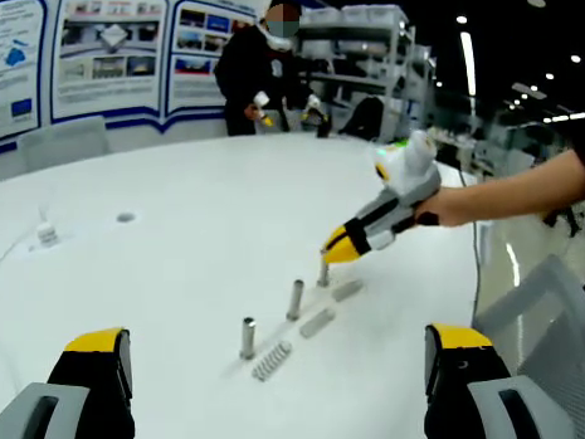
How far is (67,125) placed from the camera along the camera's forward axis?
71.6 cm

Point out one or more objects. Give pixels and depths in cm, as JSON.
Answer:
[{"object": "pins", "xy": [295, 300], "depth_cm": 29.8}]

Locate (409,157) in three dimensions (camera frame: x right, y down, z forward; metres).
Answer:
(0.134, -0.068, 0.277)

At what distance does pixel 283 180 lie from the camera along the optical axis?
2.547ft

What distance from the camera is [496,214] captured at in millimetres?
270

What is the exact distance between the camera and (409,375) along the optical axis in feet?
0.81

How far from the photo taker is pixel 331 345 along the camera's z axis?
28.4 centimetres

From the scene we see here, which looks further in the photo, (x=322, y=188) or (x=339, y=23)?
(x=339, y=23)

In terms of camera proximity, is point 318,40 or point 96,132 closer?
point 96,132

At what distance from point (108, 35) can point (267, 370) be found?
89.62 inches

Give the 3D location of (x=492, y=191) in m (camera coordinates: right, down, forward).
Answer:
(0.254, -0.031, 0.266)

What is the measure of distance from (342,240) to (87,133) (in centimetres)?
108.7

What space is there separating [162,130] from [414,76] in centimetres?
298.3

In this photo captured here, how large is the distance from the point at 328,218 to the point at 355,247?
0.840 ft

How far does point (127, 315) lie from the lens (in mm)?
265

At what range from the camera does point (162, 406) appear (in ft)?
0.59

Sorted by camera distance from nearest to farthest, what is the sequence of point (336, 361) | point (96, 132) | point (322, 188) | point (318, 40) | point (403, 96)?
point (336, 361) → point (322, 188) → point (96, 132) → point (403, 96) → point (318, 40)

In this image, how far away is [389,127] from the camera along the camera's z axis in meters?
2.15
